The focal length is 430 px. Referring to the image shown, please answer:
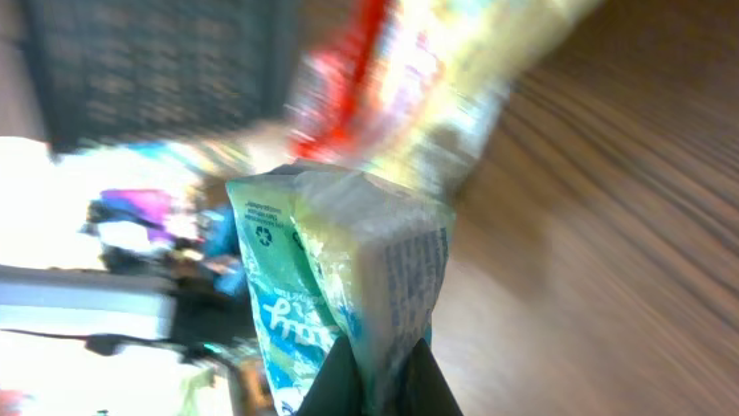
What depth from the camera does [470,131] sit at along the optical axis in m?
0.21

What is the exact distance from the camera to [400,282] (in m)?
0.09

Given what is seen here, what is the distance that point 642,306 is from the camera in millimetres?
144

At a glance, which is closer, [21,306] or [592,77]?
[592,77]

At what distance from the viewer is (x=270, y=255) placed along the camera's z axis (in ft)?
0.36

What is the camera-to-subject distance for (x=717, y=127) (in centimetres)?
11.8

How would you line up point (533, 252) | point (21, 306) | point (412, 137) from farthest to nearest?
point (21, 306), point (412, 137), point (533, 252)

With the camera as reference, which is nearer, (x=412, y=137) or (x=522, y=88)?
(x=522, y=88)

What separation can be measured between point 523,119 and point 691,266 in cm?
8.4

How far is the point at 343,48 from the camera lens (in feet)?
1.10

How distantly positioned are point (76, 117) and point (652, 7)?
1.919ft

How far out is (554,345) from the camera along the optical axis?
0.594ft

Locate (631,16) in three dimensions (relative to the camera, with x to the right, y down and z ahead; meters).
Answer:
(0.085, -0.063, 0.136)

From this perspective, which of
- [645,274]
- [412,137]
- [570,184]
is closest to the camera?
[645,274]

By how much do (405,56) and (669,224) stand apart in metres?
0.17

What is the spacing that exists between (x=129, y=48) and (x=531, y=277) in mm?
500

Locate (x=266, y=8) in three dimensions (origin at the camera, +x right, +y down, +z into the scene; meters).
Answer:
(-0.124, -0.242, 0.519)

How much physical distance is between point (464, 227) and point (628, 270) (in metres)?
0.09

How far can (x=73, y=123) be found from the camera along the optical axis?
0.52m

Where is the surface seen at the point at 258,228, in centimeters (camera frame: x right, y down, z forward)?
(-2.8, 0.5, 11.0)

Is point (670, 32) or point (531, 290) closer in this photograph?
point (670, 32)

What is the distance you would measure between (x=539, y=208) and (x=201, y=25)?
0.47 meters

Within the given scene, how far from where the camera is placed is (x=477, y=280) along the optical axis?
22.1 cm
